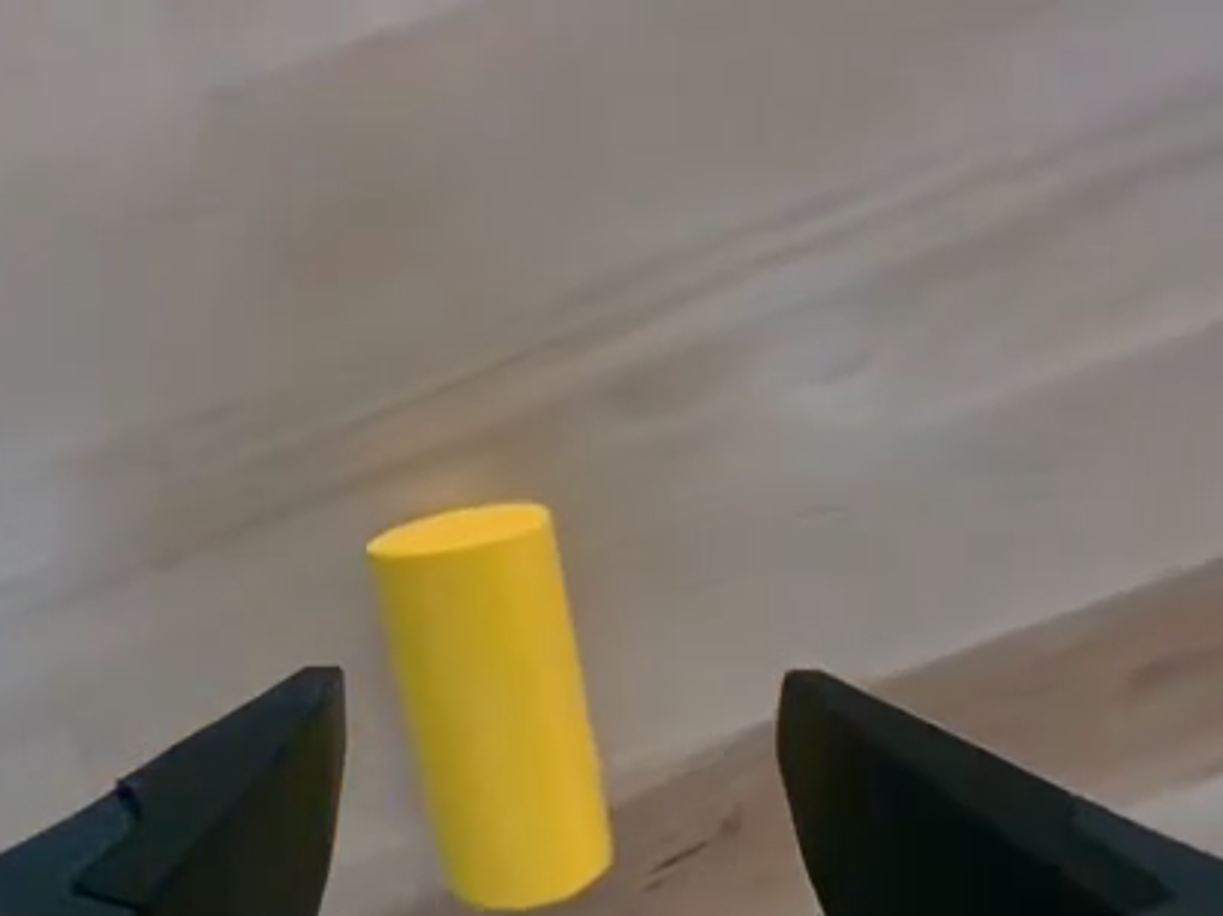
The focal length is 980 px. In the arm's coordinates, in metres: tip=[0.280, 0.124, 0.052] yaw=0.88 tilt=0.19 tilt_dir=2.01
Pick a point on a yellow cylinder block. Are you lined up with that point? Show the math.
Yellow cylinder block: at (491, 707)
Where the gripper would land: (536, 630)
Gap right in the picture ≈ -0.007 m
Gap up in the picture ≈ -0.012 m
Picture right, in the arm's axes = (cos(yaw), sin(yaw)) = (cos(0.88), sin(0.88)) = (0.637, 0.771)
Picture up, in the arm's axes = (-sin(yaw), cos(yaw)) = (-0.771, 0.637)
Move = gap right × picture right + gap up × picture up = -0.007 × (0.637, 0.771) + (-0.012) × (-0.771, 0.637) = (0.005, -0.013) m
Goal = tip + move = (0.280, 0.124) + (0.005, -0.013) = (0.285, 0.111) m
Distance to move = √(0.005² + (-0.013)²) = 0.014 m
Lined up (within 0.02 m)? 0.014 < 0.02, so yes
